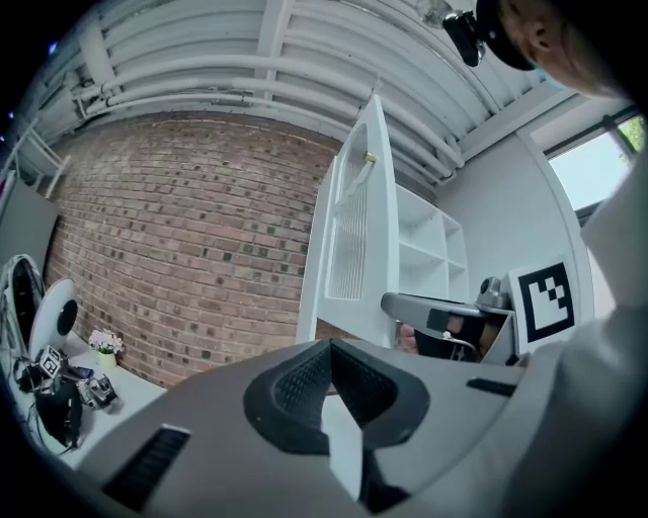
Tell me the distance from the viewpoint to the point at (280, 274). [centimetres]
~70.9 centimetres

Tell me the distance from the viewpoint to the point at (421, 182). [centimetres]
~131.8 centimetres

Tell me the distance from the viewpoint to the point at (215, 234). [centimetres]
~63.7 centimetres

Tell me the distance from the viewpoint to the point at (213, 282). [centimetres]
~59.8 centimetres

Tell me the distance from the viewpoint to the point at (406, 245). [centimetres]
~59.9 centimetres

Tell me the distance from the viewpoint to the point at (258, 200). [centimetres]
~74.0 centimetres

